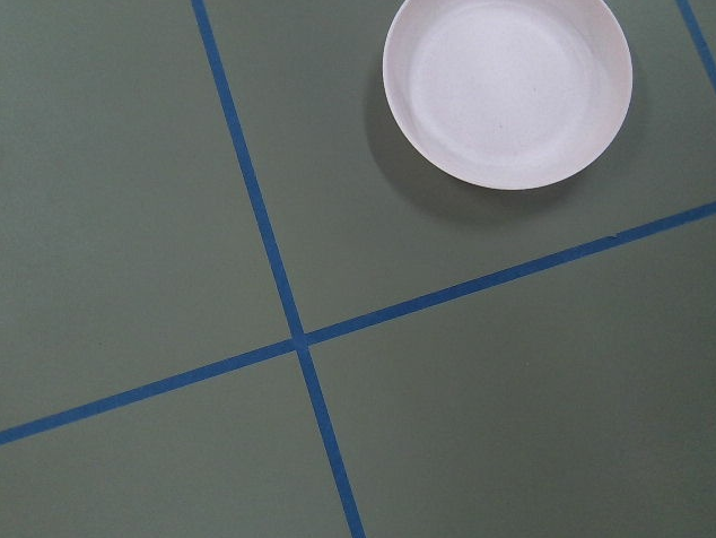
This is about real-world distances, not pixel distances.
Pixel (x=390, y=371) and pixel (x=286, y=520) are 0.140 metres apart.
The depth of pixel (x=46, y=482) is 0.411 metres.
The actual distance between pixel (x=450, y=355) and pixel (x=584, y=329) is close to 0.111 metres.
The distance of pixel (x=526, y=38) from pixel (x=46, y=482) is about 0.536 metres.
The camera sees pixel (x=584, y=329) at a depth of 0.423 metres.
Pixel (x=610, y=301) lies at roughly 0.425 metres from the camera.
Pixel (x=286, y=520) lies at roughly 0.407 metres from the camera.
The estimated depth of pixel (x=390, y=371) from the camera is 0.420 metres.
